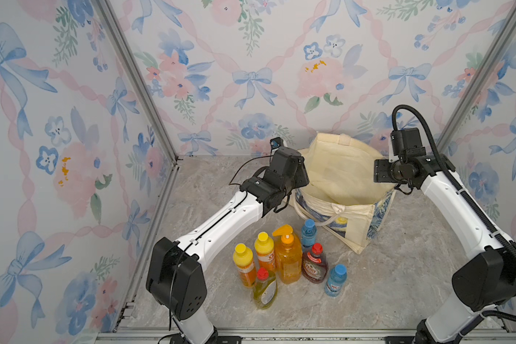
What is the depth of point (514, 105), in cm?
83.7
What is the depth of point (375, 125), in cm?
114.4
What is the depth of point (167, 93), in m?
1.02
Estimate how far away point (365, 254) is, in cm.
94.5
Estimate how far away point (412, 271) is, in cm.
91.1
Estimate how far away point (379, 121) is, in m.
1.13
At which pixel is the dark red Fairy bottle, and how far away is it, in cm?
(315, 267), 80.3 cm
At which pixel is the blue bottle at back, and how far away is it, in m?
(308, 233), 0.859 m
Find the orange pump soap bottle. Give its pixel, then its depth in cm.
(288, 251), 79.1 cm
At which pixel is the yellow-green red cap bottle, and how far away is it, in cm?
(266, 290), 75.0 cm
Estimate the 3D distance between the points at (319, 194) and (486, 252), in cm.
68.0
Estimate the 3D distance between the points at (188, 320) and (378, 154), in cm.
70.3
